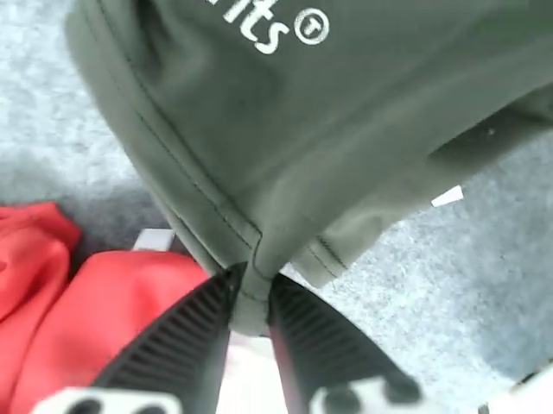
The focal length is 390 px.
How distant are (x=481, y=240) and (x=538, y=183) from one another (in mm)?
38

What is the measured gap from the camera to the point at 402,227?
0.649ft

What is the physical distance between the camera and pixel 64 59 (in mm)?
165

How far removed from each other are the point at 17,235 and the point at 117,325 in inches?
2.24

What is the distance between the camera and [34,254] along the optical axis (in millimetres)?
157

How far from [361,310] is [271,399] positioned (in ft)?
0.219

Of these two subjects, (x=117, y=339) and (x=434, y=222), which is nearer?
(x=117, y=339)

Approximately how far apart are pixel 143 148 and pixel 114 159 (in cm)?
5.0

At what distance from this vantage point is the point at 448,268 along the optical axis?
208mm

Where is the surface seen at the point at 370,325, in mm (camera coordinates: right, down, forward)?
(54, 66, 220)

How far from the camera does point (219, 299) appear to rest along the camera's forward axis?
11.2 cm

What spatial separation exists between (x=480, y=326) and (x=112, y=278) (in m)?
0.197

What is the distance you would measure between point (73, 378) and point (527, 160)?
0.214 metres

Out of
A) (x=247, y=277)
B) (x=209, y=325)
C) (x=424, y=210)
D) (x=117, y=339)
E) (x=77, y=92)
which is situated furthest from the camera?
(x=424, y=210)

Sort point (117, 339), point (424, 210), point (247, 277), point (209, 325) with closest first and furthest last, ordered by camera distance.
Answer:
point (209, 325) < point (247, 277) < point (117, 339) < point (424, 210)

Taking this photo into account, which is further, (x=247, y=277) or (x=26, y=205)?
(x=26, y=205)

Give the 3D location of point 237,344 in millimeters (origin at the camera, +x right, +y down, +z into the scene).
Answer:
(-20, 71, 202)

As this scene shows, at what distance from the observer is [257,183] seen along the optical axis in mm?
146

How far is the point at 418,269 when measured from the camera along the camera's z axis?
0.208m

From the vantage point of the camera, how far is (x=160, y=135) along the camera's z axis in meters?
0.139

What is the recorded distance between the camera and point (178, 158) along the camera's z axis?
14.1cm

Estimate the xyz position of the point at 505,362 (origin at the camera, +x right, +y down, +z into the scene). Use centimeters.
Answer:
(13.6, 9.1, 22.9)
